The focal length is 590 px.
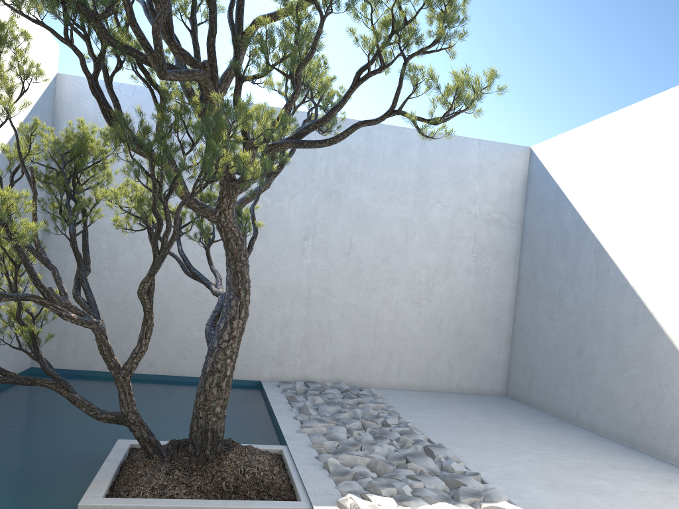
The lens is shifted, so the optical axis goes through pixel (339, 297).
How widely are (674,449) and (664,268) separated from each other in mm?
1301

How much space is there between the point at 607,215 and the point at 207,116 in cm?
401

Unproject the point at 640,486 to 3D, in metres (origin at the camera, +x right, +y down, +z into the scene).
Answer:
(1.79, 1.13, 3.48)

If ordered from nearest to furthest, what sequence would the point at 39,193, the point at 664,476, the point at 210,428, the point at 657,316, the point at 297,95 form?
the point at 297,95
the point at 210,428
the point at 664,476
the point at 657,316
the point at 39,193

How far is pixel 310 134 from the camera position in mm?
5950

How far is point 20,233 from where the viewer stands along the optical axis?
205cm

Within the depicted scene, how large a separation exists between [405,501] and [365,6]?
2.15 meters

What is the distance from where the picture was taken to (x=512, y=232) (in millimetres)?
6434

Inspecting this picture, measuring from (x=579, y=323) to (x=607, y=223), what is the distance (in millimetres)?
922

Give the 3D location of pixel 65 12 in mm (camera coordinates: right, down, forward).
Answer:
(-996, -1035, 2136)

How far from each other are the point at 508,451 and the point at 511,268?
2.86m

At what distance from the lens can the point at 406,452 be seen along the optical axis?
3.70 metres

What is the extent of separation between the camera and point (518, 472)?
353 cm

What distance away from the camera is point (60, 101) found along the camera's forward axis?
17.9 ft

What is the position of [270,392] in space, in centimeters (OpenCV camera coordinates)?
(-63, 87, 538)

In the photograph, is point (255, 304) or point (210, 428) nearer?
point (210, 428)

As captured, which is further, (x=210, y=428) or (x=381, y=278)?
(x=381, y=278)

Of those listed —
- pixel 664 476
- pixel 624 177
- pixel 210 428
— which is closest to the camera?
pixel 210 428

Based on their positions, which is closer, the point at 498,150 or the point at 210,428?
the point at 210,428

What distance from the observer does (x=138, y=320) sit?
5669 mm

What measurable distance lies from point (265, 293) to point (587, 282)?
3038 millimetres

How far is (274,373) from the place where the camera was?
5952 mm

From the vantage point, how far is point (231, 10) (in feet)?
7.93
